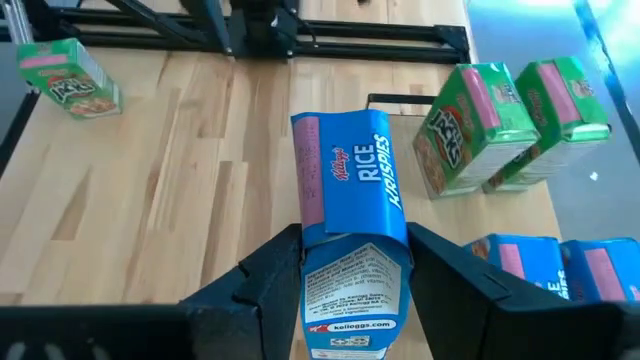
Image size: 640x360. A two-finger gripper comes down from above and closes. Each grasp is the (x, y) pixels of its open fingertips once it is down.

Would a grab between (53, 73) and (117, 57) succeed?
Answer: No

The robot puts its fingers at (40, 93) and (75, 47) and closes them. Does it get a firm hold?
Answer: Yes

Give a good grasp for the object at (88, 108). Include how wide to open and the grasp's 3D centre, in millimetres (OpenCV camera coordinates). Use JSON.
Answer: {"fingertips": [[26, 82], [91, 51]], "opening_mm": 90, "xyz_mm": [-372, -160, 447]}

